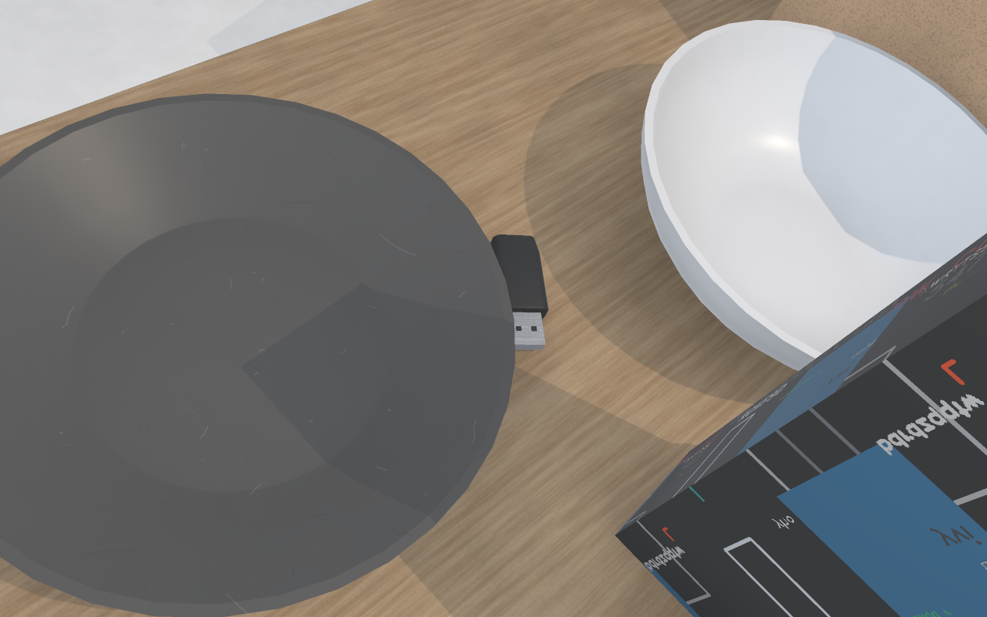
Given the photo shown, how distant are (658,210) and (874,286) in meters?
0.12

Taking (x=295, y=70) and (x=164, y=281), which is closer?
(x=164, y=281)

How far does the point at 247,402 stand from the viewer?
0.764 ft

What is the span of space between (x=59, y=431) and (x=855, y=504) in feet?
0.64

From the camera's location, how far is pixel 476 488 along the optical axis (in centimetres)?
24.1

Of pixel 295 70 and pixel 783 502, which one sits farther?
pixel 295 70

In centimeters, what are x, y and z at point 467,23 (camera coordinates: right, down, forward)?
(-1.1, -12.0, 33.8)

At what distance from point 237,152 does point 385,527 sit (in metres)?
0.13

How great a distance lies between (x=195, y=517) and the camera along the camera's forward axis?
21.0 cm

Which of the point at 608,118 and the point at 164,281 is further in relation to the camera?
the point at 608,118

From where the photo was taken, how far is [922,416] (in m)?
0.14

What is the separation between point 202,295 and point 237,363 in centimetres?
2.5

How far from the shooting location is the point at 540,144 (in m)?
0.31

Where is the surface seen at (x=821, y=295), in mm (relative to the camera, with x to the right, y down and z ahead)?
(126, -5, 306)

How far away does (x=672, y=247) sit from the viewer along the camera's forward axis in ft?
0.84

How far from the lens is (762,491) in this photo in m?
0.18

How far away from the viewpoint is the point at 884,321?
0.545ft

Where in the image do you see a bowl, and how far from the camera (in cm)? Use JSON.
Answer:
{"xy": [806, 180], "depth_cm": 33.4}
